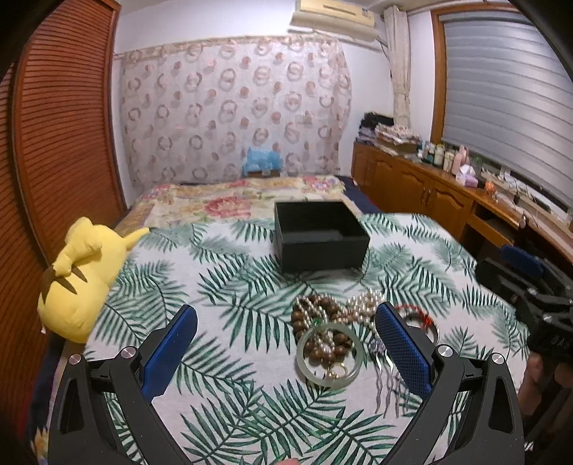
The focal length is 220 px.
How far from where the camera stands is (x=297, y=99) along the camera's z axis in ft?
5.949

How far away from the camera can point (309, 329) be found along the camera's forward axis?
22.7cm

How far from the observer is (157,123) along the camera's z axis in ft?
5.292

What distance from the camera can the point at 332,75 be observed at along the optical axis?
169.8 cm

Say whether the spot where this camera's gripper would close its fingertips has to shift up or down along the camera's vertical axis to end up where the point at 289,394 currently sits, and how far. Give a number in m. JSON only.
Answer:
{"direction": "down", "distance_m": 0.111}

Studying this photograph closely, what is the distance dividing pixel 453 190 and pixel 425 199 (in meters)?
0.264

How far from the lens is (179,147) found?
5.955 feet

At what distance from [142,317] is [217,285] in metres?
0.118

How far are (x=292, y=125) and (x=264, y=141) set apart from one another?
0.327 meters

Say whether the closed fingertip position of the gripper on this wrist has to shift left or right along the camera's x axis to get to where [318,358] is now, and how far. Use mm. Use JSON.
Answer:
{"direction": "right", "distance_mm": 33}

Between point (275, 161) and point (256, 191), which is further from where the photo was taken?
point (275, 161)

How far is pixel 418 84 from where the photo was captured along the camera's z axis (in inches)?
56.41

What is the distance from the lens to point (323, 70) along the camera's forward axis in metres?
1.662

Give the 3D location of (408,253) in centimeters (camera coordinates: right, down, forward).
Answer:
(22.8, 1.7, 36.6)

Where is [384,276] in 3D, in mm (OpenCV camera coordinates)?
(152, 51, 317)

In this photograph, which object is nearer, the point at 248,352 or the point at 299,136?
the point at 248,352

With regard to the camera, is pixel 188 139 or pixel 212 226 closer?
pixel 212 226

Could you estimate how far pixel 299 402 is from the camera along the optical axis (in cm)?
17.0

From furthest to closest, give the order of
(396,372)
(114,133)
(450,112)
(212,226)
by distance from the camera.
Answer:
(114,133) → (450,112) → (212,226) → (396,372)

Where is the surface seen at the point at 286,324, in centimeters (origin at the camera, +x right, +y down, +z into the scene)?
(0.0, 9.5, 24.8)

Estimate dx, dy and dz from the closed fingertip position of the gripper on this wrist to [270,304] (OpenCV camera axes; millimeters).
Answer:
(-20, 43, 141)

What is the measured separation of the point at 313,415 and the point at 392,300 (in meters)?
0.188

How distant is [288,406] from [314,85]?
2338 mm

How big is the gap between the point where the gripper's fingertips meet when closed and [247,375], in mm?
123

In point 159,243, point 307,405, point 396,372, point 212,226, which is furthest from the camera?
point 212,226

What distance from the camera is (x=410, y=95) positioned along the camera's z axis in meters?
1.593

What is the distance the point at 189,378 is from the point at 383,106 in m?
2.699
